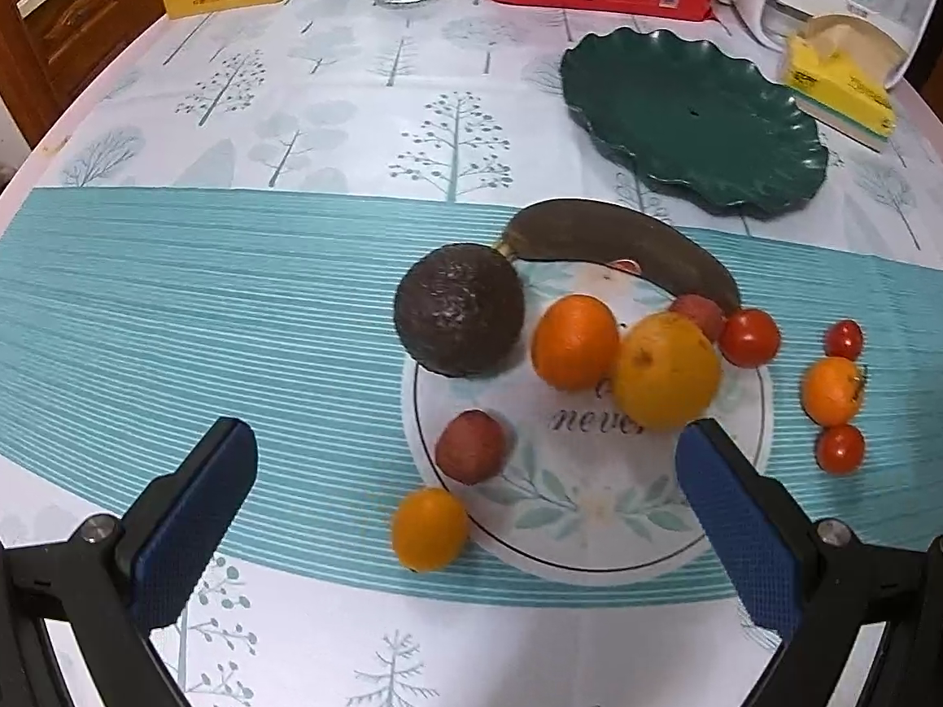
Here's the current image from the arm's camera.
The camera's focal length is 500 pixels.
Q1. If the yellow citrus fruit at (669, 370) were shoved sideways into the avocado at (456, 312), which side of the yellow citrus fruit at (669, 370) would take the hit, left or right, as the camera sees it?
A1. left

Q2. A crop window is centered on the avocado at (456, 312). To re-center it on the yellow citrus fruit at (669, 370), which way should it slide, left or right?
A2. right

